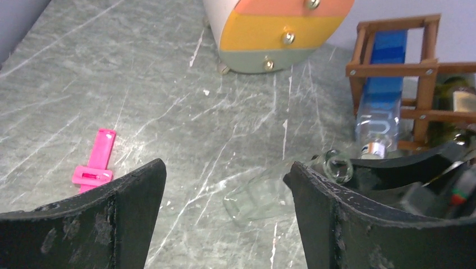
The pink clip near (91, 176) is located 300mm from the end effector's fingertips.
